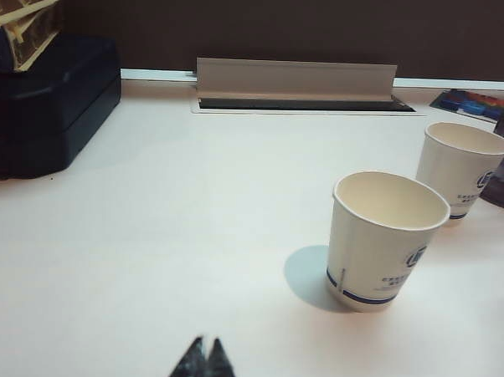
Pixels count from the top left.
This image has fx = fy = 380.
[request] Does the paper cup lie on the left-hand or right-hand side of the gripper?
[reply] Right
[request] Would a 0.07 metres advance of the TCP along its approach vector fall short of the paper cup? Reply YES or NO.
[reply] YES
